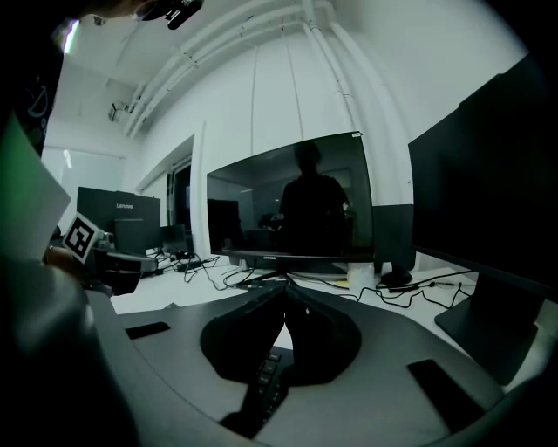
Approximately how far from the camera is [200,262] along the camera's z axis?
0.661 meters

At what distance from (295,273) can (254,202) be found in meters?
0.309

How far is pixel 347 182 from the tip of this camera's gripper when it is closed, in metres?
0.316

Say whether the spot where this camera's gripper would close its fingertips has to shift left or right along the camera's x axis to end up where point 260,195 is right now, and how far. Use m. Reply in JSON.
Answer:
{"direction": "left", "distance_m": 0.075}

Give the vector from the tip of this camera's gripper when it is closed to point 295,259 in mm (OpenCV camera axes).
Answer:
(36, 59, 281)

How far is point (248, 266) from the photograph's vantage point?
0.584m

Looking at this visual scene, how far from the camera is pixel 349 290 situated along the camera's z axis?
1.145 ft

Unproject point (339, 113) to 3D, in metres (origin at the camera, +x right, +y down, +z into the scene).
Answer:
(0.232, -0.469, 0.447)

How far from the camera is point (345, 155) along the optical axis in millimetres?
317

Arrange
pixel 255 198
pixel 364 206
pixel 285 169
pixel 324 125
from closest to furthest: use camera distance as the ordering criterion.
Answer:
pixel 364 206, pixel 285 169, pixel 255 198, pixel 324 125

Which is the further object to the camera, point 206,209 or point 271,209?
point 206,209

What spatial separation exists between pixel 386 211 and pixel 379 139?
35.2cm

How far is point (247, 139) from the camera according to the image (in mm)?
707

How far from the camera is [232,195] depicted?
470mm

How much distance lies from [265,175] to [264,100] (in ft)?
2.202

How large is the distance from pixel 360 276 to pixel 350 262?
5.3cm

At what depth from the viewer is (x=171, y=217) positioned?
130.3cm

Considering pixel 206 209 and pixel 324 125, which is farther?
pixel 206 209

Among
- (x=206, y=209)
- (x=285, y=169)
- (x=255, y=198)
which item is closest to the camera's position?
(x=285, y=169)

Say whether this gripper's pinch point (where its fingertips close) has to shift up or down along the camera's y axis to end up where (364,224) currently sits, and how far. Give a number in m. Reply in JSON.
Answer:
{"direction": "up", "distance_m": 0.047}

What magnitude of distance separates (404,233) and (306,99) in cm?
80.5

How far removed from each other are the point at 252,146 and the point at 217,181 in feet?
1.142

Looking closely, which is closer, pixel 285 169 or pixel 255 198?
pixel 285 169

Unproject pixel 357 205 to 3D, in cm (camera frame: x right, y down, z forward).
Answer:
(18.6, -4.3, 31.4)

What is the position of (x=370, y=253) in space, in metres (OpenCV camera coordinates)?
(0.220, 0.081, 0.305)

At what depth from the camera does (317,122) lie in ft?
1.859

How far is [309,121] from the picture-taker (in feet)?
1.899
